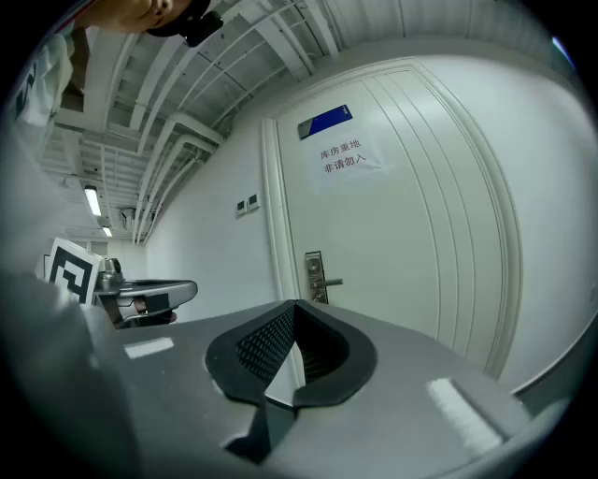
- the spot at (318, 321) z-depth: 7.8 centimetres
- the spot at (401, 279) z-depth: 42.4 centimetres
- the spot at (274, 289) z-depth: 68.6 centimetres
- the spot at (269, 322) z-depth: 7.6 centimetres
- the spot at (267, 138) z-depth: 75.9 centimetres
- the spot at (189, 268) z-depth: 125.9 centimetres
